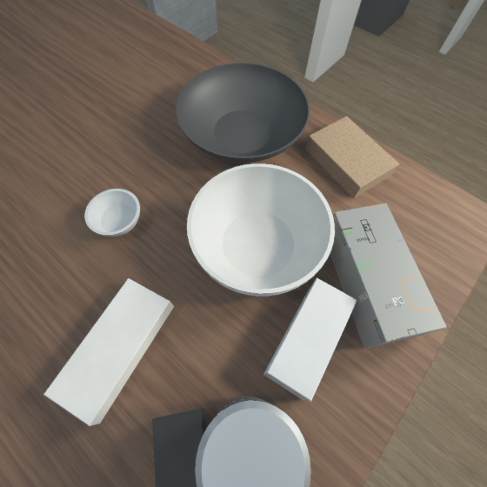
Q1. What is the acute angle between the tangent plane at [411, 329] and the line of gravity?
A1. About 90 deg.

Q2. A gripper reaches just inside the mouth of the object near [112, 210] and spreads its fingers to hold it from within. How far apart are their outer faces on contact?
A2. About 5.6 cm.

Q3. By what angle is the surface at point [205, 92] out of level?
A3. About 45 deg.

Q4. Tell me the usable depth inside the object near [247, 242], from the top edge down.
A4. About 5.0 cm.

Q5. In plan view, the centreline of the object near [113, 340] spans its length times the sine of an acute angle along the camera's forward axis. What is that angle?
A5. About 62 deg.

